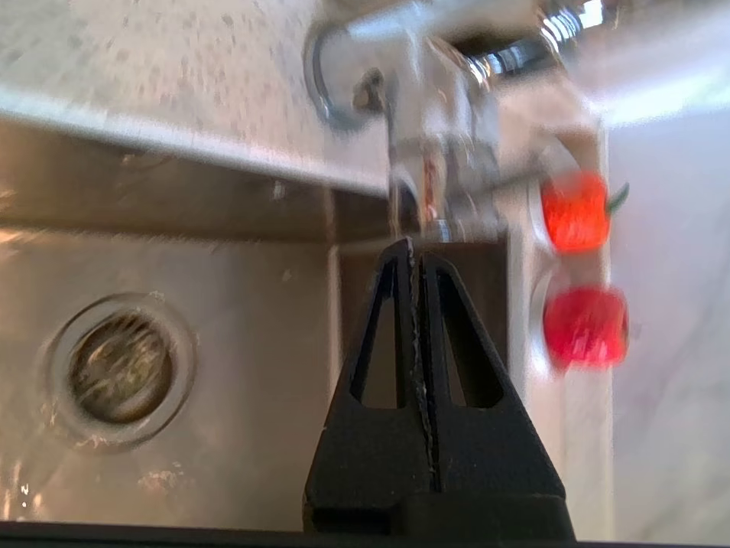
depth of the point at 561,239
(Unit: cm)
46.1 cm
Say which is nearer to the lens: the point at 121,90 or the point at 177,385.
the point at 121,90
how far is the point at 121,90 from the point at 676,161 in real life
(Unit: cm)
49.6 cm
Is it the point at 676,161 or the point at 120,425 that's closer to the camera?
the point at 120,425
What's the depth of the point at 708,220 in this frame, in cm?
45.9 cm
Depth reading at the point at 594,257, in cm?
50.2 cm
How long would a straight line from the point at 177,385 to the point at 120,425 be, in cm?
5.2 cm
